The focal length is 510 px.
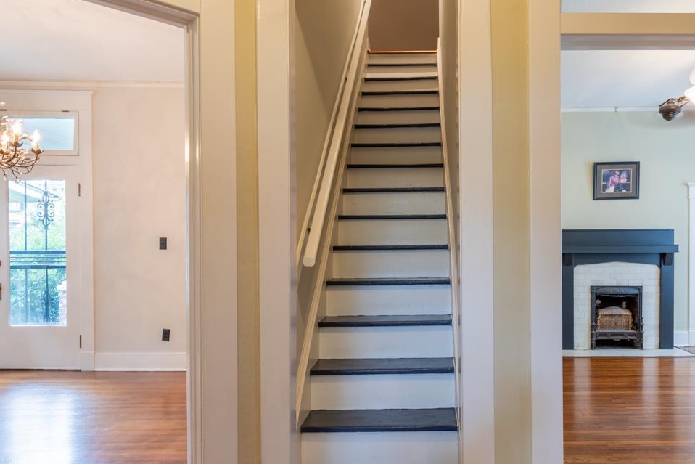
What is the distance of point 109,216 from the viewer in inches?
210

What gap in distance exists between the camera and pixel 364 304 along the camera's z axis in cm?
273

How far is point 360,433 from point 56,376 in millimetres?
4038

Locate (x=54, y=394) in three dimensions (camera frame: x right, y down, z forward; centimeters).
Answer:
(-227, 130, 441)

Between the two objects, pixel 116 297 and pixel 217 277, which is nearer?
pixel 217 277

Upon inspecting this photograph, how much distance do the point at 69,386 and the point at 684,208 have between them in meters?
6.56

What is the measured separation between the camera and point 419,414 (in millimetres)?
2159

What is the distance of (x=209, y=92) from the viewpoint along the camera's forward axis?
1.86 m

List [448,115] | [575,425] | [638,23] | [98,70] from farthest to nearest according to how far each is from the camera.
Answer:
[98,70] → [448,115] → [575,425] → [638,23]

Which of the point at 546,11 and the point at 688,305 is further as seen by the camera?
the point at 688,305

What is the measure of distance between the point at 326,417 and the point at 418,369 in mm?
439

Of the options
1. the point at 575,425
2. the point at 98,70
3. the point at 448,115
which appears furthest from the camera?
the point at 98,70

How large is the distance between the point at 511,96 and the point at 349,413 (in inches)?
58.1

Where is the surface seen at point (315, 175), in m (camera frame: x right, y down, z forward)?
(-0.15, -0.30, 2.90)

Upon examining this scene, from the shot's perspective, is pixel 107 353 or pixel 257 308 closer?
pixel 257 308

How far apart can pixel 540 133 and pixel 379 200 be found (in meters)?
1.54

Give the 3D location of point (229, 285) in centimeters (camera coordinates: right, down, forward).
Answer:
(-40, 19, 187)

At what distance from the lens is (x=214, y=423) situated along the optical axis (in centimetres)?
183

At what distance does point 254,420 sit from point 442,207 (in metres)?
1.80

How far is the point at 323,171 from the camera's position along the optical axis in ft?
9.83

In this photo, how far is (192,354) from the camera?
73.0 inches

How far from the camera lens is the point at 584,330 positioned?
5503 mm

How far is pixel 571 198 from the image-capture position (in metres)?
5.75
